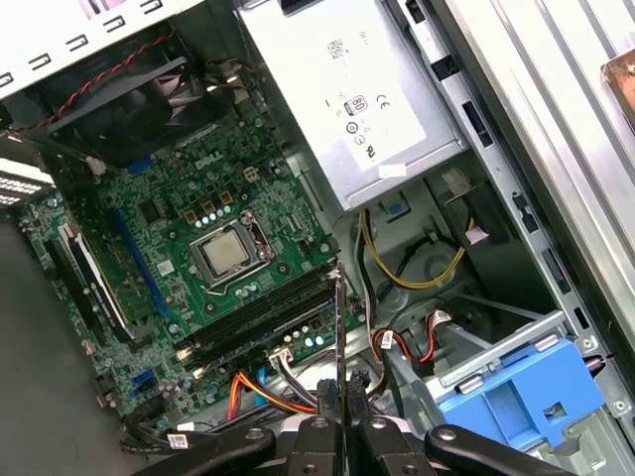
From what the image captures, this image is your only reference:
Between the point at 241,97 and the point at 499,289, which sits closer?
the point at 499,289

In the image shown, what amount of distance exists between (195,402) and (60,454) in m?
0.11

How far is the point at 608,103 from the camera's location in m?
0.21

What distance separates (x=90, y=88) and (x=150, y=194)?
5.94 inches

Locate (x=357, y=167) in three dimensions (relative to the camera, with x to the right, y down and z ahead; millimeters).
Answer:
(23, -43, 223)

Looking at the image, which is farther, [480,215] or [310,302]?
[310,302]

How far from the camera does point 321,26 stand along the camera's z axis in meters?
0.23

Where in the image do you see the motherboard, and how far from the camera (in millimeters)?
[150, 217], 360 millimeters

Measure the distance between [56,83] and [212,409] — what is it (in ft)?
0.92

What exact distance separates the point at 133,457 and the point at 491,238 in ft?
1.13

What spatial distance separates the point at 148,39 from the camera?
0.22 meters

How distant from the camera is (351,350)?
14.37 inches

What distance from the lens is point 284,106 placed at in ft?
0.81

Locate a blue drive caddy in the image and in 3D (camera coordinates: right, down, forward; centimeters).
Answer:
(516,397), at (11.0, 8.4, 21.4)

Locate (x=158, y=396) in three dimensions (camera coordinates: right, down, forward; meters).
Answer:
(-0.139, 0.135, 0.344)

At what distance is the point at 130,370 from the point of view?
13.95 inches

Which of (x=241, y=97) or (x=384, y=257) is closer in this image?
(x=241, y=97)

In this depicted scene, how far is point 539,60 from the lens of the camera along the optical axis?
20.9 centimetres

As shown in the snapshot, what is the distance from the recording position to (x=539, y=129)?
0.21 metres
